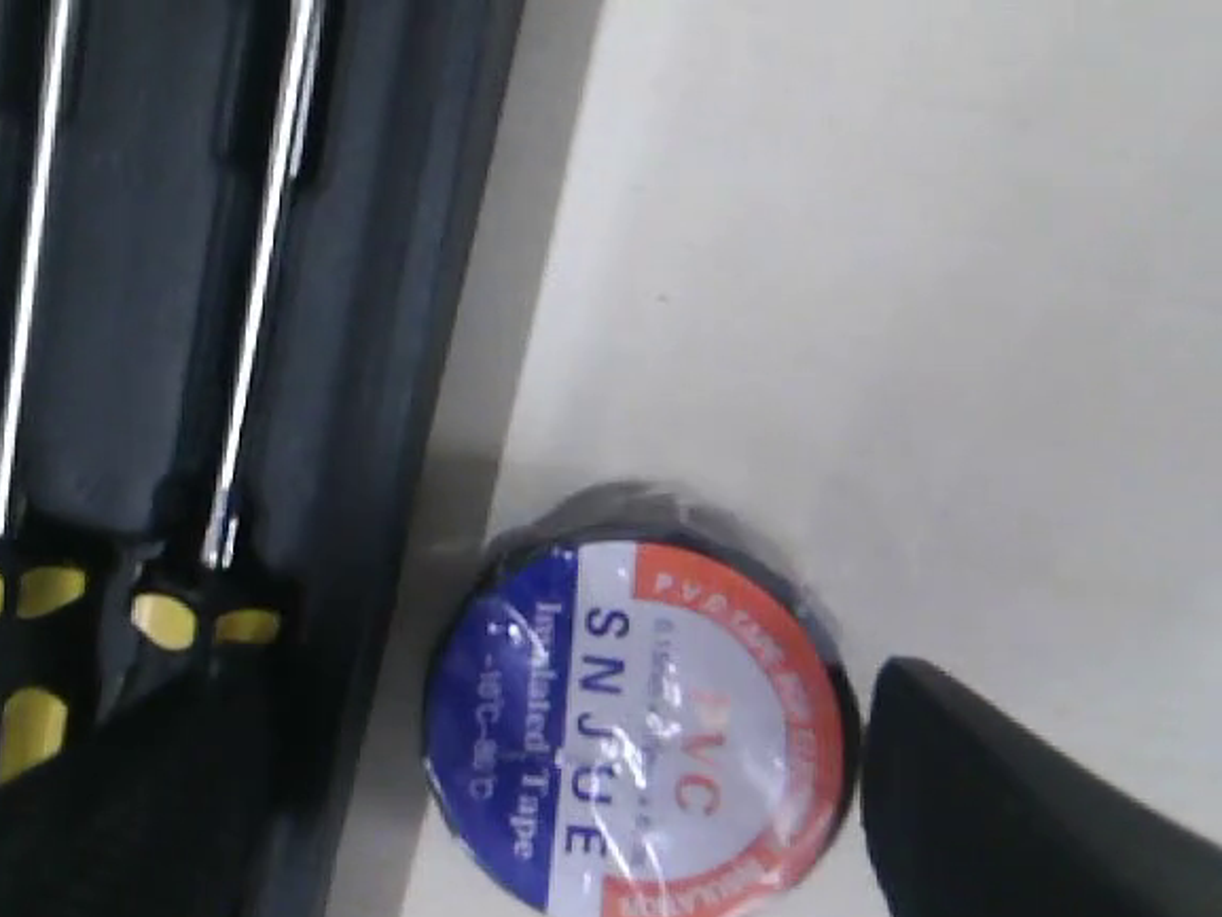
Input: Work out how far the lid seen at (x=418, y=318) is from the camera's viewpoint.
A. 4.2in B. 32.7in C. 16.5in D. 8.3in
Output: A
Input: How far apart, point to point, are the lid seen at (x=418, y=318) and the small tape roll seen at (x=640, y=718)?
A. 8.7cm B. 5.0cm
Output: B
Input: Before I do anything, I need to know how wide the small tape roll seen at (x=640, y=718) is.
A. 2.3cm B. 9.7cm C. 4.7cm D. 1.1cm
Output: C
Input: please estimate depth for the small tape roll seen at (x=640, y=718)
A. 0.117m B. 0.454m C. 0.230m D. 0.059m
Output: A
